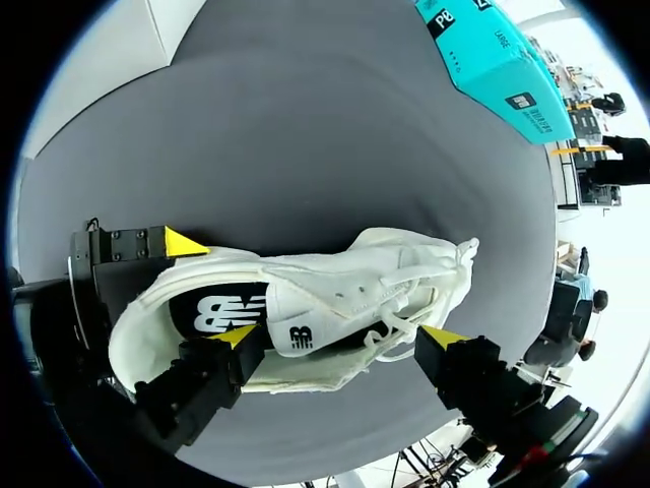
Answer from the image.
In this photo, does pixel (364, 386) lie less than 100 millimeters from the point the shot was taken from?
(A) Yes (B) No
B
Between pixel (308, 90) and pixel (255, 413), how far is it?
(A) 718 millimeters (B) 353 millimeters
B
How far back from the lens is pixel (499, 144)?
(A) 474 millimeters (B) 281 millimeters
B
